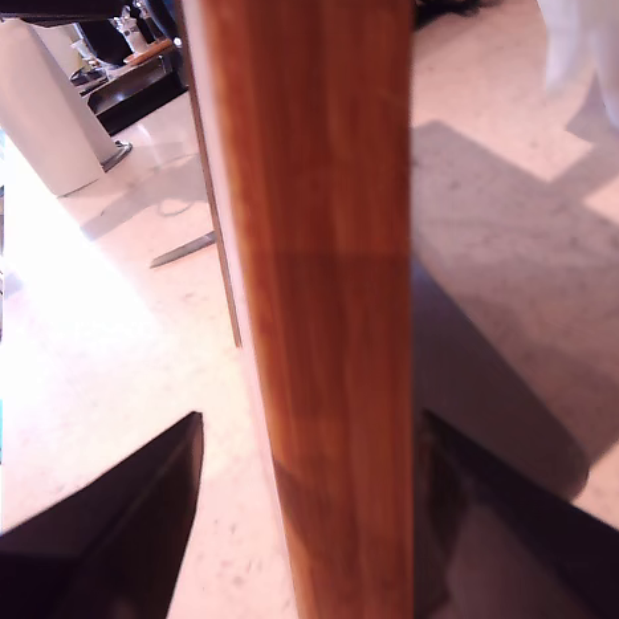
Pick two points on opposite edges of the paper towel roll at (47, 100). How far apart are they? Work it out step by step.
True span ≈ 10.9 cm
Endpoints: (5, 130), (71, 84)
Apparent span = √((71 − 5)² + (130 − 84)²) = 80 px
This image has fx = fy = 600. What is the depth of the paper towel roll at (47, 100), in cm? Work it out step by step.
Distance = focal length × true span ÷ apparent span = 600 × 10.9 ÷ 80 = 81.8 cm
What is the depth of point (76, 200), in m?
0.821
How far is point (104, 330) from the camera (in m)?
0.477
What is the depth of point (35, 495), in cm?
34.8
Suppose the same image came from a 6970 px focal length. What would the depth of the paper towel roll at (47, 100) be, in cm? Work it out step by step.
Distance = focal length × true span ÷ apparent span = 6970 × 10.9 ÷ 80 = 949.7 cm
